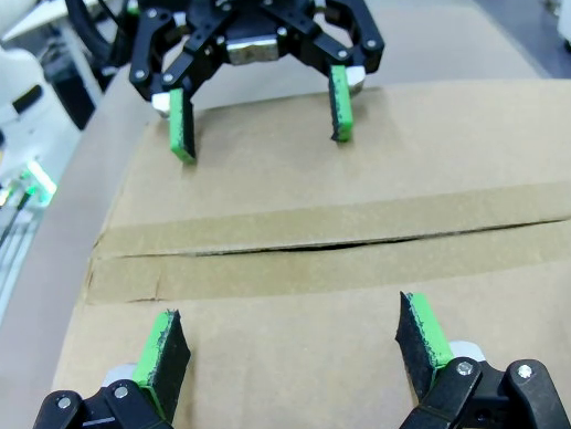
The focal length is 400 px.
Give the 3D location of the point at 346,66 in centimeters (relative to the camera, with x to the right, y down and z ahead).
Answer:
(3.4, -8.2, 21.3)

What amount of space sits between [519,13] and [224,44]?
3.049 m

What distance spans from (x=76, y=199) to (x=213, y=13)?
0.273 m

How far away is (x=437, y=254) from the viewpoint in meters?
0.164

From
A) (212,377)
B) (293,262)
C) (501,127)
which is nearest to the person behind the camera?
(212,377)

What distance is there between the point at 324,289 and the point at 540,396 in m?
0.100

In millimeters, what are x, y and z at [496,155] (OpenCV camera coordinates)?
(113, -32, 194)

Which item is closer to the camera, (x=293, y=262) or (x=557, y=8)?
(x=293, y=262)

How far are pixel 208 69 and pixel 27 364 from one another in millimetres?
271

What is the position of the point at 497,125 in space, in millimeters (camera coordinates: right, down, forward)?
(124, -52, 210)

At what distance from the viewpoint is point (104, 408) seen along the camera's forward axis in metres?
0.090

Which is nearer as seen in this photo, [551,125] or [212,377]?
[212,377]

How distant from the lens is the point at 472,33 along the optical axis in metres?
0.501

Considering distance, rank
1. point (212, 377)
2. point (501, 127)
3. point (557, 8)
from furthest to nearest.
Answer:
point (557, 8) → point (501, 127) → point (212, 377)

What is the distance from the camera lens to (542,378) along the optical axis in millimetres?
79

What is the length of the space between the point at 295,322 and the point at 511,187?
0.410ft

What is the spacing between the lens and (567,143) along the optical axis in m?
0.190

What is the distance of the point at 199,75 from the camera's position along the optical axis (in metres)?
0.226

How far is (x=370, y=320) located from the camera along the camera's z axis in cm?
15.1

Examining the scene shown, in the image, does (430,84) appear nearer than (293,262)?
No

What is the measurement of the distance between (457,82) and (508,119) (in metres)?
0.047

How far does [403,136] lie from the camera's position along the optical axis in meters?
0.214

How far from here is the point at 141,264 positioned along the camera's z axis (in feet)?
0.607
